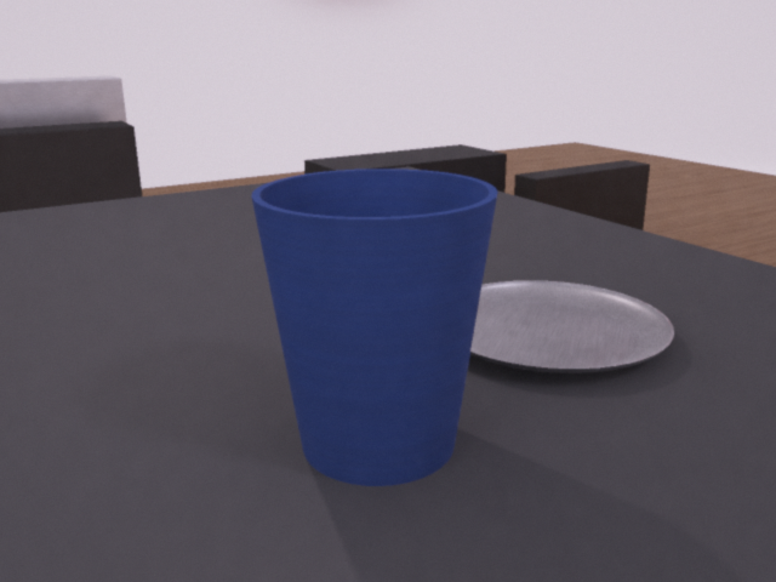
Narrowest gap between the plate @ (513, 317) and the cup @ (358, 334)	1.8 in
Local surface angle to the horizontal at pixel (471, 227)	82 degrees
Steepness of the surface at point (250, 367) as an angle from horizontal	0 degrees
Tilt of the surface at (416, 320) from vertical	7 degrees
